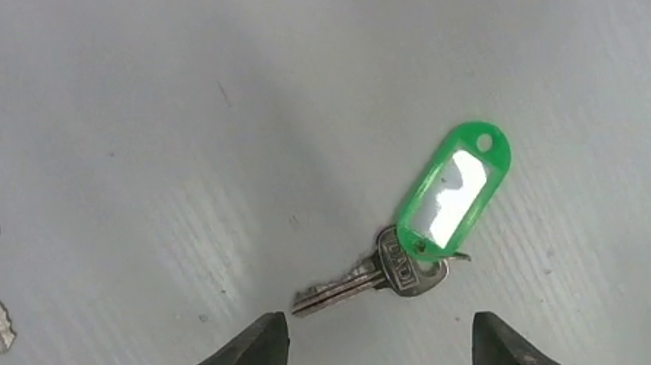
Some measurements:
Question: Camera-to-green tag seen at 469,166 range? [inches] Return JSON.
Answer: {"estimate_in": 7.1}

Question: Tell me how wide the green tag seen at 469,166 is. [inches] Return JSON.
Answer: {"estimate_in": 0.9}

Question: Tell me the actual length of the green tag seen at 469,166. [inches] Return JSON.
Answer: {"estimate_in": 1.9}

